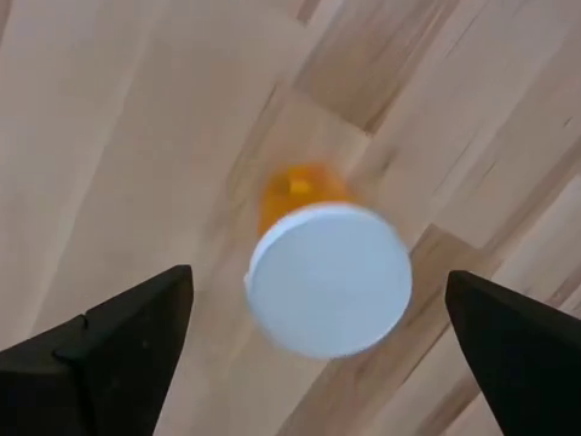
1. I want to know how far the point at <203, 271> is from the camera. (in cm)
Maybe 17.4 cm.
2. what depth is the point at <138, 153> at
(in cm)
Approximately 15.3 cm.
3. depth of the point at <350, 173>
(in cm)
I'd estimate 16.2 cm.
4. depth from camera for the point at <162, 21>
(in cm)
Maybe 13.7 cm.
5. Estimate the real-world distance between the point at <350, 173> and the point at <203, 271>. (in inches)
Best guess: 3.0 in.
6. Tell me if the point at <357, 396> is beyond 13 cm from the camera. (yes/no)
Yes.
